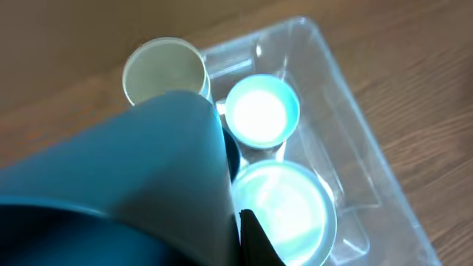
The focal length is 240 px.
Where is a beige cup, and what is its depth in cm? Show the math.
Location: (165, 66)
Endpoints: (124, 72), (205, 68)
Span in the image = sqrt((205 - 124)^2 + (72 - 68)^2) = 81 px
Physical span: about 8.8 cm
Depth = focal length * physical span / span in the image = 240 * 8.8 / 81 = 26.1 cm
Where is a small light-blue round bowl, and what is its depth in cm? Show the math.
Location: (264, 83)
Endpoints: (225, 111), (299, 111)
Span in the image = 299 - 225 = 74 px
Physical span: about 12.1 cm
Depth = focal length * physical span / span in the image = 240 * 12.1 / 74 = 39.2 cm
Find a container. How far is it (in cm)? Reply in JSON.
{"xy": [330, 145], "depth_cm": 43.9}
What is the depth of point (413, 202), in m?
0.414
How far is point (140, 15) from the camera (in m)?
0.408
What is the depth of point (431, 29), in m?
0.487
